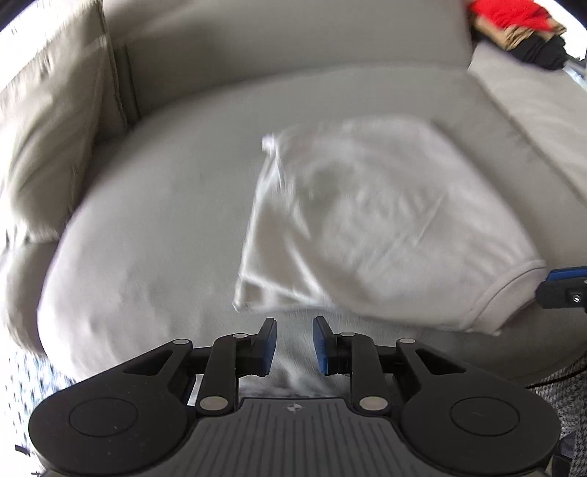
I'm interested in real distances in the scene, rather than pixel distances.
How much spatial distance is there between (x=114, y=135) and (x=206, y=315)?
636 mm

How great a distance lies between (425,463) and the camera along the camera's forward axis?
1.52 inches

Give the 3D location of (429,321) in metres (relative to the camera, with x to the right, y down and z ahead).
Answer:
(0.097, 0.045, 0.179)

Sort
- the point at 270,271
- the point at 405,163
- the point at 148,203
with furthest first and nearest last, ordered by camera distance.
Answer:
1. the point at 148,203
2. the point at 405,163
3. the point at 270,271

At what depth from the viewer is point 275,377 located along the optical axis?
7.20 inches

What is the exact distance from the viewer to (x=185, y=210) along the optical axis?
0.312 metres

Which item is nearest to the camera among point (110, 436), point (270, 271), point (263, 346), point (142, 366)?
point (110, 436)

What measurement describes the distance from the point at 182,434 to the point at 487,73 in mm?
688

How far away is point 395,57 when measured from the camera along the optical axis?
0.428 meters

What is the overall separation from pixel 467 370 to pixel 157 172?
1.472 ft

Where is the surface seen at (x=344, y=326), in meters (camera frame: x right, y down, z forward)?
(0.036, 0.050, 0.198)

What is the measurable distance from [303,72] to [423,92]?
0.255 metres

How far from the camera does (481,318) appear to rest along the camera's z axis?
6.50 inches

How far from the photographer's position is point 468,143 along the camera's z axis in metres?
0.297

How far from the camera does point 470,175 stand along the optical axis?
25.0 centimetres

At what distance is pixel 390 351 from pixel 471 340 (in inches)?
4.89

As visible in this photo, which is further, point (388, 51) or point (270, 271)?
point (388, 51)

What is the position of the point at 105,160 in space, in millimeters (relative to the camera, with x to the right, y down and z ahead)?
(-433, -224, 481)

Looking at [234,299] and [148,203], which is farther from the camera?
[148,203]

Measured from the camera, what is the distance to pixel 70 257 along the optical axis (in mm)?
330

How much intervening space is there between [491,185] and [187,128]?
0.497 m

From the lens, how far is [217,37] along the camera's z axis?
442 millimetres

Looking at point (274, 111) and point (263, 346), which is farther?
point (274, 111)
